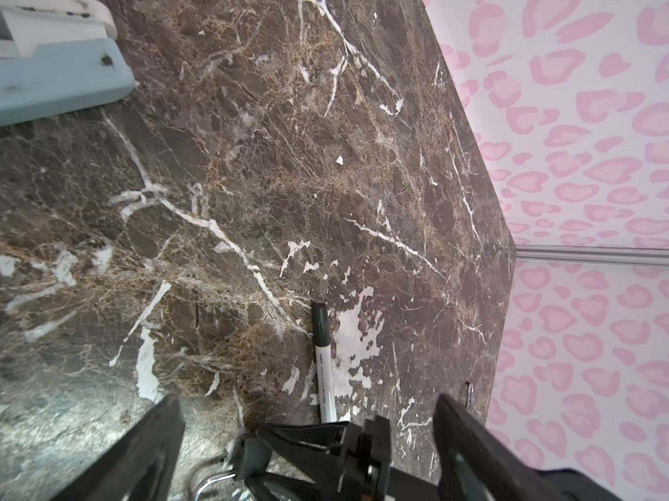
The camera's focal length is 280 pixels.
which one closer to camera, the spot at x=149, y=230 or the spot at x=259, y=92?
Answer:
the spot at x=149, y=230
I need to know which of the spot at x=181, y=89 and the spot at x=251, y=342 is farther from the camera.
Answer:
the spot at x=251, y=342
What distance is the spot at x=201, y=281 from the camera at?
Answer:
~19.5 cm
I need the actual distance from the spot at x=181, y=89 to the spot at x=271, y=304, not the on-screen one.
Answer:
~16.6 cm
